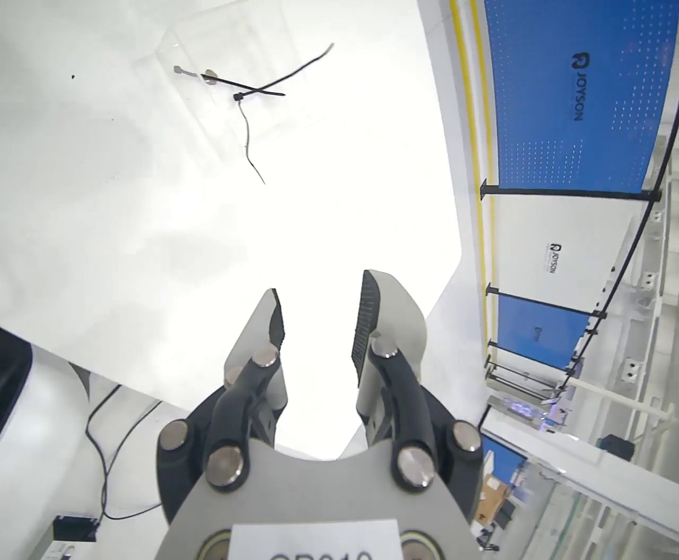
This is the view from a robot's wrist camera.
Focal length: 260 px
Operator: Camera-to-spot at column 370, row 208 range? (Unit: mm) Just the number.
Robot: 391
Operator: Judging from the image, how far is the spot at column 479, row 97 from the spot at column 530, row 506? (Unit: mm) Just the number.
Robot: 5694
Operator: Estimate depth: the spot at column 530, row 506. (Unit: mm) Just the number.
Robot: 3666
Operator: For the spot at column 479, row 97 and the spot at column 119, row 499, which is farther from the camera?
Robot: spot at column 479, row 97
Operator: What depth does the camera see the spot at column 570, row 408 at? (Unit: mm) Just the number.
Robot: 3816
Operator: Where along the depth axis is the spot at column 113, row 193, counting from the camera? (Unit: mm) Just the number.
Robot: 190
